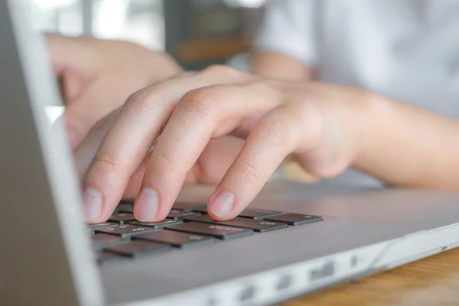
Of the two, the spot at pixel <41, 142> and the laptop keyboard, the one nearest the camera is the spot at pixel <41, 142>.
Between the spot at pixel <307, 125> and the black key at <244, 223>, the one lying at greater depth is the spot at pixel <307, 125>.
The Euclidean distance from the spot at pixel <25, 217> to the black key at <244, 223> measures 0.151 m.
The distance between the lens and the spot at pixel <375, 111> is 0.613 m.
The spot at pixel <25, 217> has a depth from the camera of 0.288 m.
